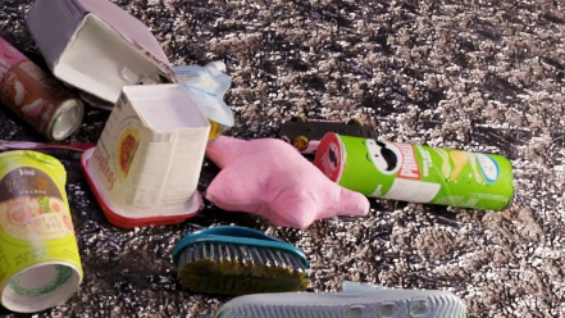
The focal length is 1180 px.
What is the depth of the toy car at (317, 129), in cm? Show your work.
Opposite edges: (279, 134), (377, 134)
Physical span parallel to the image plane ~ 11.9 cm
Apparent span = 377 - 279 = 98 px
Distance from the camera = focal length * physical span / apparent span = 1180 * 11.9 / 98 = 143.3 cm
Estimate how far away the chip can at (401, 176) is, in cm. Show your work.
Opposite edges: (313, 160), (513, 186)
Physical span parallel to the image plane ~ 23.9 cm
Apparent span = sqrt((513 - 313)**2 + (186 - 160)**2) = 202 px
Distance from the camera = focal length * physical span / apparent span = 1180 * 23.9 / 202 = 139.6 cm
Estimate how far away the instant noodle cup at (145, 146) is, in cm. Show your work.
Opposite edges: (142, 85), (142, 226)
Physical span parallel to the image plane ~ 14.9 cm
Apparent span = 226 - 85 = 141 px
Distance from the camera = focal length * physical span / apparent span = 1180 * 14.9 / 141 = 124.7 cm
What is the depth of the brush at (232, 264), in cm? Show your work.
Opposite edges: (172, 262), (309, 262)
Physical span parallel to the image plane ~ 13.9 cm
Apparent span = 309 - 172 = 137 px
Distance from the camera = focal length * physical span / apparent span = 1180 * 13.9 / 137 = 119.7 cm
